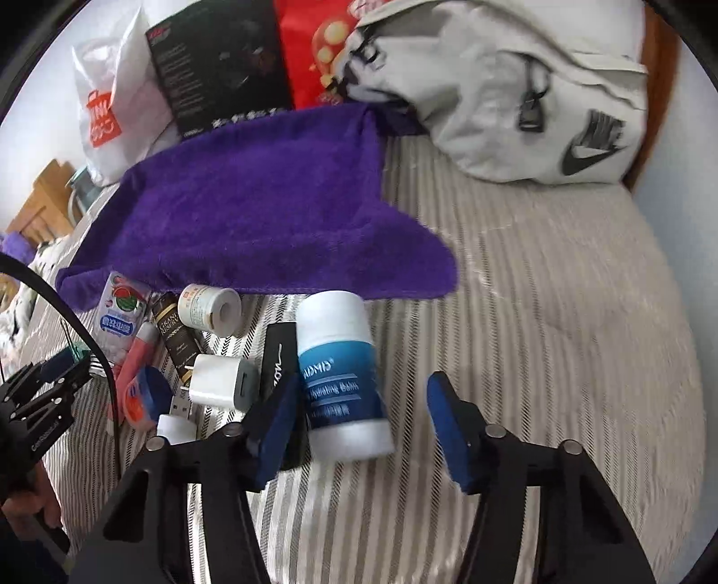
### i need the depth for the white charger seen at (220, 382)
11.7 cm

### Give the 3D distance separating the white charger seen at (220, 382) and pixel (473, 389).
12.8 cm

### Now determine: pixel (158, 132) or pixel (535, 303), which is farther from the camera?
pixel (158, 132)

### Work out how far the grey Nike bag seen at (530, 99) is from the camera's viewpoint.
13.4 cm

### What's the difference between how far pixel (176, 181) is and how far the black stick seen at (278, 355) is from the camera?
11.6 cm

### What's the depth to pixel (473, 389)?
13.2 cm

